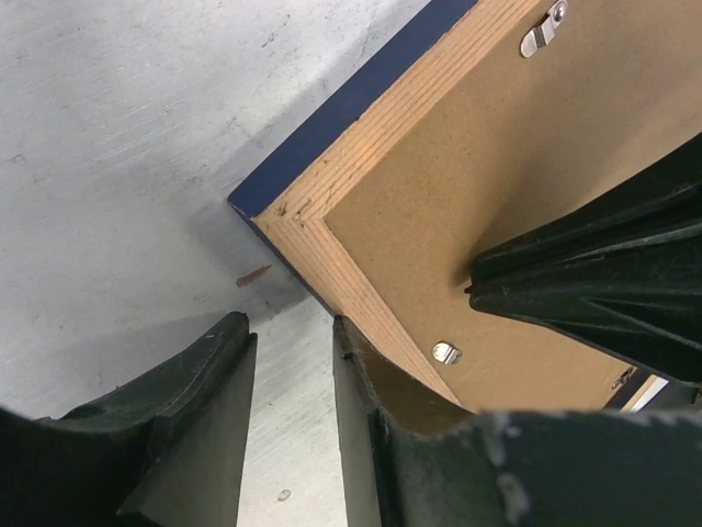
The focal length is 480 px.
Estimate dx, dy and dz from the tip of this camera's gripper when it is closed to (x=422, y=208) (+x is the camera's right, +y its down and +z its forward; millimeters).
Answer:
(43, -38, 18)

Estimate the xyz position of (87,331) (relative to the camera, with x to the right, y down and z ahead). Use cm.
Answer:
(-7.1, 1.8, 12.1)

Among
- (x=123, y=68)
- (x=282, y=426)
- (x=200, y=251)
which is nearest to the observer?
(x=123, y=68)

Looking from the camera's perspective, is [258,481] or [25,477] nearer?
[25,477]

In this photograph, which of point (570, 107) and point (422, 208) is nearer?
point (422, 208)

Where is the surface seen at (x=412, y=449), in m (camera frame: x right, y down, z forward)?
(0.005, 0.017, 0.043)

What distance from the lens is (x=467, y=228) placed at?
18.5 centimetres

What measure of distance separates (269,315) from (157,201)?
0.179ft

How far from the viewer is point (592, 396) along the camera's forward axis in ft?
1.06

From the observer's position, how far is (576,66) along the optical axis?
18.2 cm

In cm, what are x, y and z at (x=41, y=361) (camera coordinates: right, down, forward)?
(-8.1, 2.6, 11.6)

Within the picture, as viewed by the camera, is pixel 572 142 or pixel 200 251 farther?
pixel 572 142

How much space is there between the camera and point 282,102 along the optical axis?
0.13m

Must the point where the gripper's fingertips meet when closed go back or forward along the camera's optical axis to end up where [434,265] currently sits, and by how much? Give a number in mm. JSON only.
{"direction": "forward", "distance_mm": 34}

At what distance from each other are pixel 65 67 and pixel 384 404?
0.09m

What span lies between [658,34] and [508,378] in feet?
0.54

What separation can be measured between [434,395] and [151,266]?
0.270 feet

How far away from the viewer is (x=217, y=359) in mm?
99

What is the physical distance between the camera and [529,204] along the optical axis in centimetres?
20.1

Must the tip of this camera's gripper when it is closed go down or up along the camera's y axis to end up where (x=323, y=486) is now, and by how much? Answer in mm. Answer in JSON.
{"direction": "down", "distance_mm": 83}

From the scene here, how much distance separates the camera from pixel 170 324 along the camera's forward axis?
0.14m

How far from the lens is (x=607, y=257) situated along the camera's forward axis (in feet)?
0.50

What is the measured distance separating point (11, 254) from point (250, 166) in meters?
0.06

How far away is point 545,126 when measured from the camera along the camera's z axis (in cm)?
18.6

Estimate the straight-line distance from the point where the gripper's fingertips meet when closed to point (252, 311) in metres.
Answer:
0.01

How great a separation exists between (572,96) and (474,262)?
0.238 feet

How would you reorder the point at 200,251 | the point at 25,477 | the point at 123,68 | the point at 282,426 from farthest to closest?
the point at 282,426 → the point at 200,251 → the point at 123,68 → the point at 25,477
